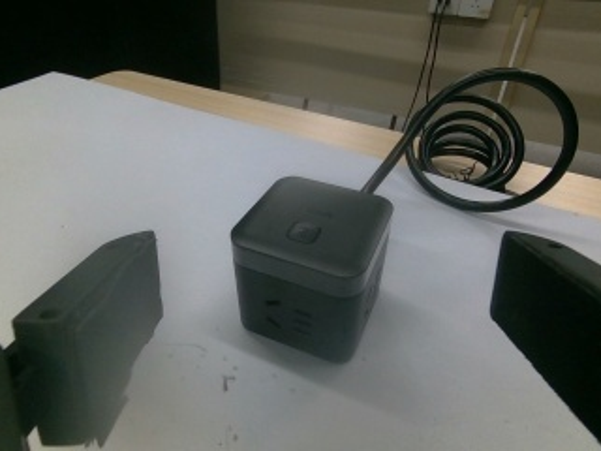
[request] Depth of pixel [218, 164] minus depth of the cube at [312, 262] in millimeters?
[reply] 171
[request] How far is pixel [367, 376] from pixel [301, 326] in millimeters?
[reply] 37
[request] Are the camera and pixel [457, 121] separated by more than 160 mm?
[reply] Yes.
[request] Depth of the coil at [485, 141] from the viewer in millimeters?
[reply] 342
